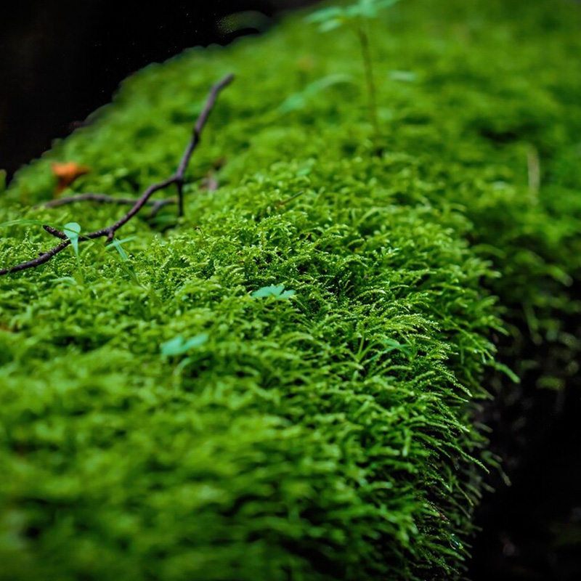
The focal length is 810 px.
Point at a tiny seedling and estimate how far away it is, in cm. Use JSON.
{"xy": [74, 243], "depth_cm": 23.1}
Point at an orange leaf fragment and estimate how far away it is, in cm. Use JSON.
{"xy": [67, 174], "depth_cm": 31.7}
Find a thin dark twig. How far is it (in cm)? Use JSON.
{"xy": [107, 200], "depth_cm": 29.6}
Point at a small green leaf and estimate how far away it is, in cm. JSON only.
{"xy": [182, 345], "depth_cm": 20.8}
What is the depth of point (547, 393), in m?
0.299
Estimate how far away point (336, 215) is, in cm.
27.0
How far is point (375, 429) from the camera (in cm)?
21.0
